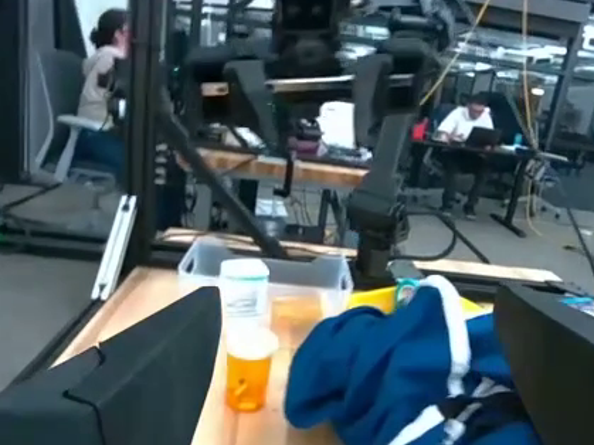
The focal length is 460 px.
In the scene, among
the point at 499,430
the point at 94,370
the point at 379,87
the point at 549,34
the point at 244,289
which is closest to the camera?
the point at 94,370

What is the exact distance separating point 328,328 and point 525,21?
4.816m

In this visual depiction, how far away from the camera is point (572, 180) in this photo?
4426 mm

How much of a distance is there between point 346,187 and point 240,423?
1.317m

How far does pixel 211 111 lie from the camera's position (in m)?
0.385

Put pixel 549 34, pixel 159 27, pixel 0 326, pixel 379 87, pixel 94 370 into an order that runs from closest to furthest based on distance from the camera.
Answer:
1. pixel 94 370
2. pixel 379 87
3. pixel 159 27
4. pixel 0 326
5. pixel 549 34

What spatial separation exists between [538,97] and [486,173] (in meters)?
1.085

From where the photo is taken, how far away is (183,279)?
513 millimetres

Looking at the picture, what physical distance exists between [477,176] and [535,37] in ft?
4.987

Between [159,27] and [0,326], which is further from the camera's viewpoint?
[0,326]

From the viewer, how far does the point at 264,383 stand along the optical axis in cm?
42.5

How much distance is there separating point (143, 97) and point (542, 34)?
471.9 cm

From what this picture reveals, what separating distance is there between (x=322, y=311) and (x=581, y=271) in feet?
10.739

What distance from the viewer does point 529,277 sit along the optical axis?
807 millimetres

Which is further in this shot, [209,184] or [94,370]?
[209,184]

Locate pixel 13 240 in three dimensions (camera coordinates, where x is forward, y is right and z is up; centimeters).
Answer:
(69.9, -41.3, -2.6)

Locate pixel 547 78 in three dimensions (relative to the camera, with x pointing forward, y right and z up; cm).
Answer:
(434.3, 243.5, 139.6)

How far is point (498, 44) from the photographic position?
4301 mm

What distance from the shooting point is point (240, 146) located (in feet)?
5.786

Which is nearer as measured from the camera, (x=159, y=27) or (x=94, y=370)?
(x=94, y=370)

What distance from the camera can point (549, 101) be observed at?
14.381 ft

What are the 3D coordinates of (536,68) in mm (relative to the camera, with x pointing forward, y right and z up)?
(4332, 2313, 1485)

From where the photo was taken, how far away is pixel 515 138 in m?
4.166
